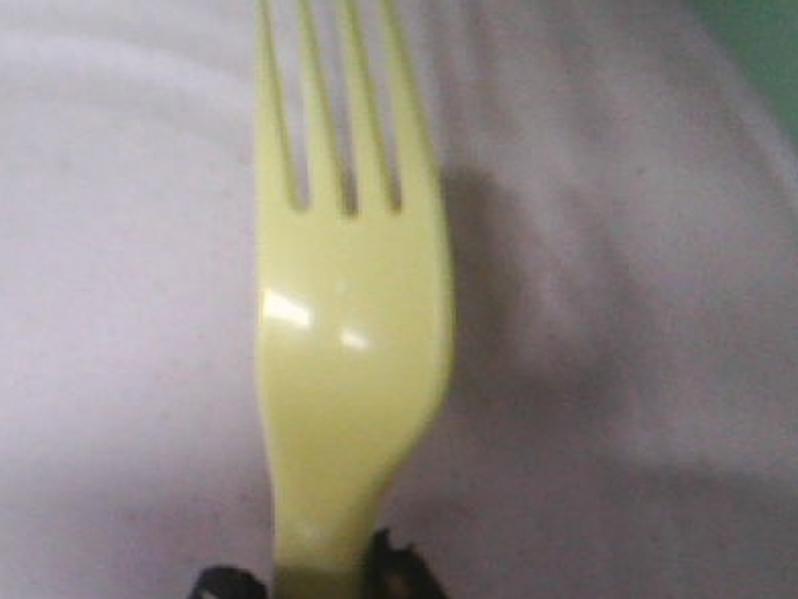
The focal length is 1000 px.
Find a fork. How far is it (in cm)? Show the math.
Location: (355, 271)
Endpoints: (265, 431), (423, 430)
Size in the image = √((423 − 265)² + (431 − 430)²) = 158 px
True size ≈ 1.8 cm
Distance from the camera = focal length × true size / size in the image = 1000 × 1.8 / 158 = 11.4 cm
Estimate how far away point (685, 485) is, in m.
0.132
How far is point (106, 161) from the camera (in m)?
0.138
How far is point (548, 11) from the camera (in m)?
0.131
